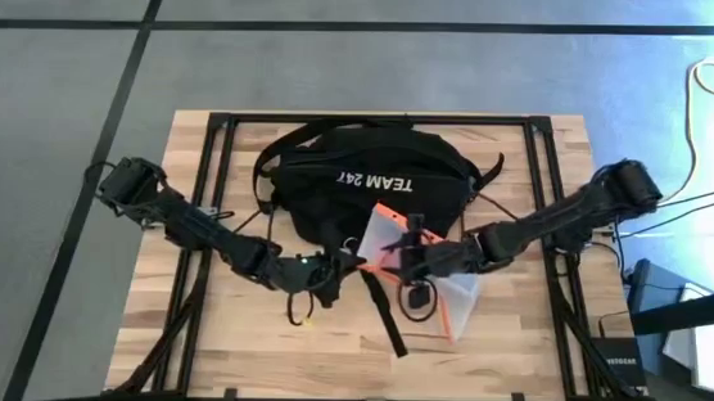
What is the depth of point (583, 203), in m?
0.672
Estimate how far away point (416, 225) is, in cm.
82.1
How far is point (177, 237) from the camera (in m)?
0.887
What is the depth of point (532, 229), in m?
0.712
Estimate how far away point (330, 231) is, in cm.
80.2
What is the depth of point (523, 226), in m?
0.722
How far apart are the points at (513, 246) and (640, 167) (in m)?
0.248
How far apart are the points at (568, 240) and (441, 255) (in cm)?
35.9
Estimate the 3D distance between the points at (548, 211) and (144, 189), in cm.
70.2
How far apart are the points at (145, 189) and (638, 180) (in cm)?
84.1
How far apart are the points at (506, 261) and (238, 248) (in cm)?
48.8
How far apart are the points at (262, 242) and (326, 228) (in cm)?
12.5
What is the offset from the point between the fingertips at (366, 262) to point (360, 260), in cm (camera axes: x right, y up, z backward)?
-1.4, 0.7, 0.7
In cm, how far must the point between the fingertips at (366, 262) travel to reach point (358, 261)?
2.2
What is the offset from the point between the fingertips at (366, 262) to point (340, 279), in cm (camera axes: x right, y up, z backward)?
-5.1, -2.6, 4.2
